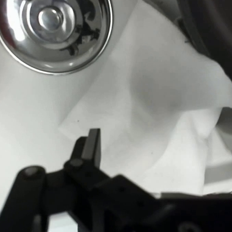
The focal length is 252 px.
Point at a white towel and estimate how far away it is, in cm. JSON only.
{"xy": [162, 84], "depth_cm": 21.8}
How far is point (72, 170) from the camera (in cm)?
11.0
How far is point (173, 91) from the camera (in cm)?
21.8
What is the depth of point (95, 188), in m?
0.09
